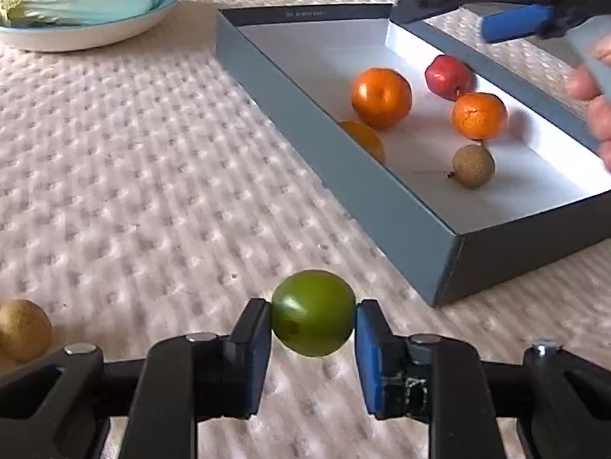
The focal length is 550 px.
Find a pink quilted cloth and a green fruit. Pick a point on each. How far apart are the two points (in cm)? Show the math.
Pink quilted cloth: at (121, 186), depth: about 28.5 cm
Green fruit: at (313, 306), depth: about 14.4 cm
Gap across the image: about 10.8 cm
Depth gap = 28.5 - 14.4 = 14.1 cm
Straight-line distance = sqrt(gap across the image^2 + depth gap^2) = sqrt(10.8^2 + 14.1^2) = 17.8 cm
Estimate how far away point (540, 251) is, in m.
0.25
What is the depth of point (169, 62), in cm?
42.7
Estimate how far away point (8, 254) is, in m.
0.23
